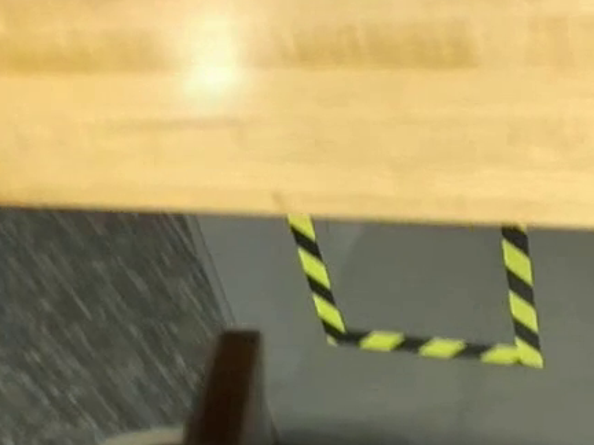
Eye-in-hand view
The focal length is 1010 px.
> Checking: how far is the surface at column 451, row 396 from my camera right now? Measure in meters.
2.17 metres
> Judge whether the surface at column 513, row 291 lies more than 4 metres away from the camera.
no
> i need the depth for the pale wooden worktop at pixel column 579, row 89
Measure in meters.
0.45 metres
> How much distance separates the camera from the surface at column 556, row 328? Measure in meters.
1.91 metres
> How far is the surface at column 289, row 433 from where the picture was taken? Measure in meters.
2.47 metres
